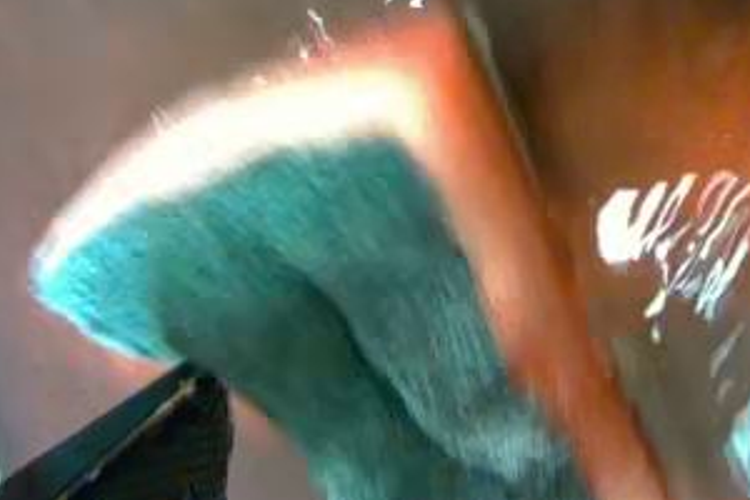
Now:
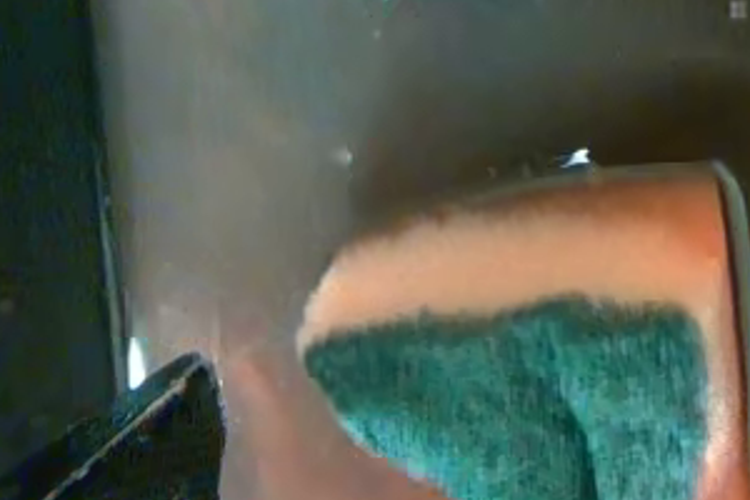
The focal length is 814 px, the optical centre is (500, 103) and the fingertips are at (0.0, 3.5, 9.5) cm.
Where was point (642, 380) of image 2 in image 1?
[357, 218]
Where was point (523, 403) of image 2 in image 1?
[249, 275]
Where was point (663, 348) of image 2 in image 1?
[372, 177]
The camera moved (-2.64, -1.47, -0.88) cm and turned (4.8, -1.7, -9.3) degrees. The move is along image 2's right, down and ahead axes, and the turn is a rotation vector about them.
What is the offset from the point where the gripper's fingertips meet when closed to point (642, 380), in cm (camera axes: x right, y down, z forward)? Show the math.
Match in image 1: (357, 218)
Lens distortion: small
Corrected for the turn = (357, 218) rotated by (-4.8, 1.7, 9.3) degrees = (357, 264)
Parallax in x = 357 - 642 = -285 px
Pixels from centre = 357 - 500 = -143 px
Depth = (focal length * move right - pixels from centre * move ahead) / parallax = (814 * (-2.64) - (-143) * (-0.88)) / (-285) = (-2148.96 - 125.84) / (-285) = -2274.8 / (-285) = 8.0 cm
Right of the camera = (x - centre x) * depth / focal length = (642 - 500) * 8.0 / 814 = 1.4 cm
Down from the camera = (y - centre y) * depth / focal length = (380 - 103) * 8.0 / 814 = 2.7 cm
Offset = (right, down, depth) - fingertips = (1.4, 2.7, 8.0) - (0.0, 3.5, 9.5) = (1.4, -0.8, -1.5) cm
Between the fingers? maybe
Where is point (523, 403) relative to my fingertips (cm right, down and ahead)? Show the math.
Match in image 1: (249, 275)
Lens distortion: small
Corrected for the turn = (249, 275) rotated by (-4.8, 1.7, 9.3) degrees = (240, 304)
Parallax in x = 240 - 523 = -283 px
Pixels from centre = 240 - 500 = -260 px
Depth = (focal length * move right - pixels from centre * move ahead) / parallax = (814 * (-2.64) - (-260) * (-0.88)) / (-283) = (-2148.96 - 228.8) / (-283) = -2377.76 / (-283) = 8.4 cm
Right of the camera = (x - centre x) * depth / focal length = (523 - 500) * 8.4 / 814 = 0.2 cm
Down from the camera = (y - centre y) * depth / focal length = (403 - 103) * 8.4 / 814 = 3.1 cm
Offset = (right, down, depth) - fingertips = (0.2, 3.1, 8.4) - (0.0, 3.5, 9.5) = (0.2, -0.4, -1.1) cm
Between the fingers? yes
